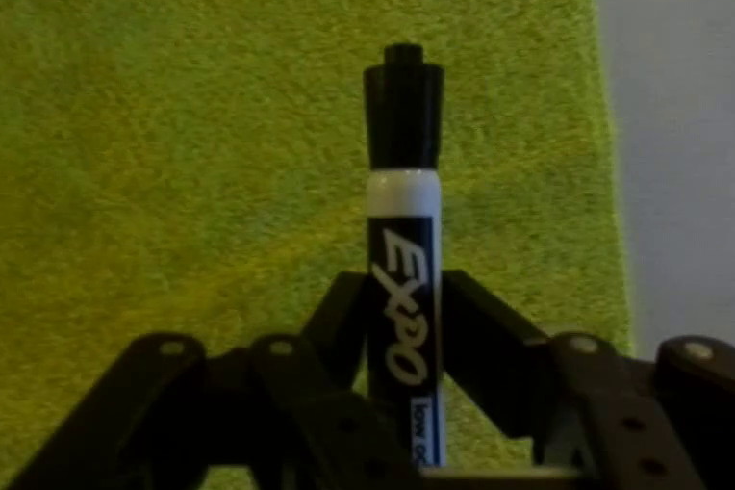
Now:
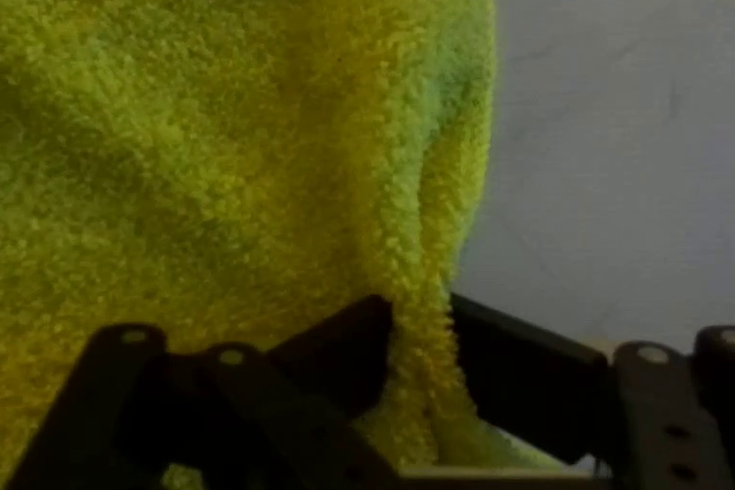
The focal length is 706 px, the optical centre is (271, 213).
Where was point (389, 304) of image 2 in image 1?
on the gripper
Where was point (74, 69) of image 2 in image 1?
hidden
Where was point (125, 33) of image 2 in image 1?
hidden
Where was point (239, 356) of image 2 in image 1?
on the gripper
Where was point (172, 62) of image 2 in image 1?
hidden
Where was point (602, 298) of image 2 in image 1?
out of view
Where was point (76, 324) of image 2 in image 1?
hidden
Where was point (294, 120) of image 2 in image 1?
hidden
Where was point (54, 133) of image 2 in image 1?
hidden
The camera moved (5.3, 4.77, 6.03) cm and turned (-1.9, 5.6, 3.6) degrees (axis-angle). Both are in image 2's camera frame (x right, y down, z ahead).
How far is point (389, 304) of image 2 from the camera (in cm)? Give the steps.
In image 1: it moves with the camera, so can't triangulate
Depth ≈ 14.3 cm
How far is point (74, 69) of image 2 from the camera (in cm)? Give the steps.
In image 1: hidden, so can't triangulate
Depth ≈ 15.1 cm
